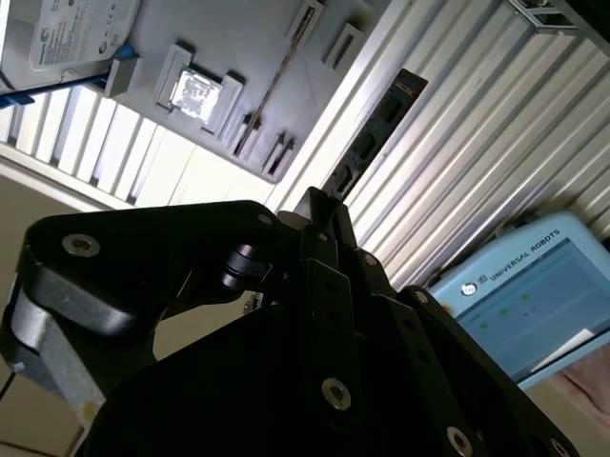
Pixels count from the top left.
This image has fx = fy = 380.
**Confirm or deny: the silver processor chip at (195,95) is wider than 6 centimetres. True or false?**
False

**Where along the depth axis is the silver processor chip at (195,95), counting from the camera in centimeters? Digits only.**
32.4

